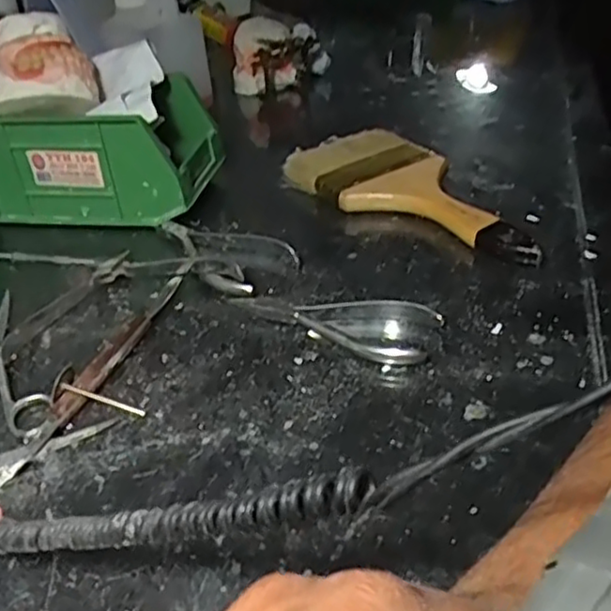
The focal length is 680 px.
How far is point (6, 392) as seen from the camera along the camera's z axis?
0.360m

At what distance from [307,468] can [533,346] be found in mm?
143

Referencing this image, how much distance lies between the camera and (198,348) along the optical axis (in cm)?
38.5

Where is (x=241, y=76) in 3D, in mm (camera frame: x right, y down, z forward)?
(-72, -257, 764)

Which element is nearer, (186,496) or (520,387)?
(186,496)

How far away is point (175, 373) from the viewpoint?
370mm

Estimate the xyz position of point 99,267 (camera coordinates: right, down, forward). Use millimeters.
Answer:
(-140, -25, 457)

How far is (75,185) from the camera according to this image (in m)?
0.512

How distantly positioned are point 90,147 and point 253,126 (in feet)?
1.055

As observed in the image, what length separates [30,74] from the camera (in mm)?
476

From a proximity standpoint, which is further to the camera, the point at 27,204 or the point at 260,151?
the point at 260,151

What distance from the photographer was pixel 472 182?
53.1cm

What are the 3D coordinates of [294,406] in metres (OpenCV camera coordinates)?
(-0.006, 0.051, 0.341)

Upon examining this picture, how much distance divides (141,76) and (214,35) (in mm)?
497

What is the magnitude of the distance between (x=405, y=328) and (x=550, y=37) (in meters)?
0.711

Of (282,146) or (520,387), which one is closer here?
(520,387)

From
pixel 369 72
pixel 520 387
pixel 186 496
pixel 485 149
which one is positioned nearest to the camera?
pixel 186 496

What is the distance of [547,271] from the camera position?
1.379 feet

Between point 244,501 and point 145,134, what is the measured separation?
33.8 centimetres

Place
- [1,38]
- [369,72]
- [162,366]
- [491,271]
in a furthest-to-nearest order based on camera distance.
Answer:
[369,72] > [1,38] > [491,271] > [162,366]

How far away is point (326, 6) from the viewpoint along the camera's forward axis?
50.45 inches

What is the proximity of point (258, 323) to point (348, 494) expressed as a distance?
0.753 feet

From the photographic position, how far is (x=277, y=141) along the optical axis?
789 millimetres
